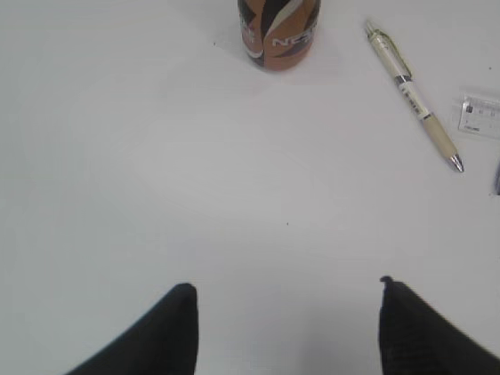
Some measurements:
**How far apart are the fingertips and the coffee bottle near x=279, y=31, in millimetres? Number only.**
224

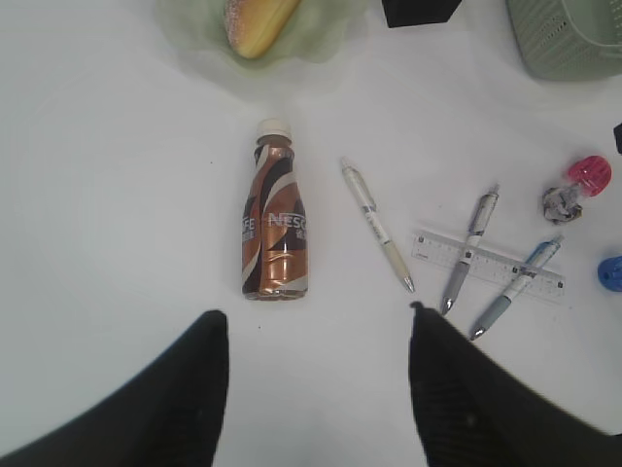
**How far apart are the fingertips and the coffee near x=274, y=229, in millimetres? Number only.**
283

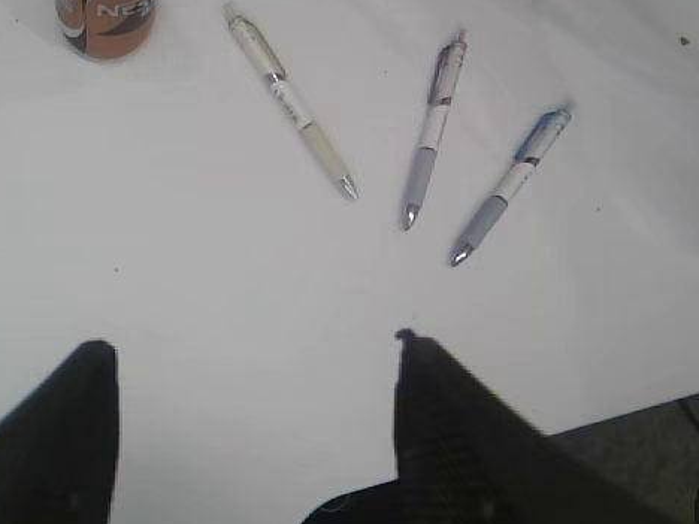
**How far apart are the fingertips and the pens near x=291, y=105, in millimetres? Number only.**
348

